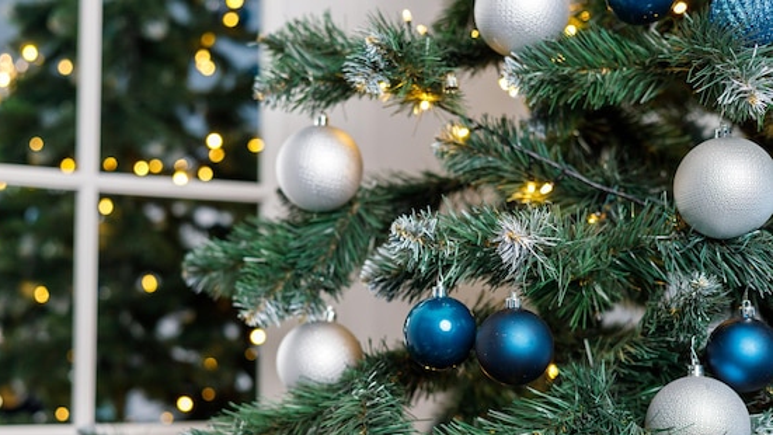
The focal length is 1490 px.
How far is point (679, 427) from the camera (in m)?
1.12
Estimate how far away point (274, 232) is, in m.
1.41
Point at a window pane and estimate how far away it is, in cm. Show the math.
Pixel: (164, 315)
Edges: (150, 199), (178, 418)
Span in pixels = sqrt((178 - 150)^2 + (418 - 199)^2) = 221 px
Physical span ≈ 27.1 cm
Distance from the camera = focal length * physical span / span in pixels = 1490 * 27.1 / 221 = 182.7 cm
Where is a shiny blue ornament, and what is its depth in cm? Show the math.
Pixel: (514, 344)
Edges: (508, 299), (519, 383)
Span in pixels = sqrt((519 - 508)^2 + (383 - 299)^2) = 85 px
Physical span ≈ 6.6 cm
Distance from the camera = focal length * physical span / span in pixels = 1490 * 6.6 / 85 = 115.7 cm
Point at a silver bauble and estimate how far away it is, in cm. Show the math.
Pixel: (699, 416)
Edges: (648, 406), (751, 427)
Span in pixels = sqrt((751 - 648)^2 + (427 - 406)^2) = 105 px
Physical span ≈ 7.8 cm
Distance from the camera = focal length * physical span / span in pixels = 1490 * 7.8 / 105 = 110.7 cm
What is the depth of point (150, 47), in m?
1.84
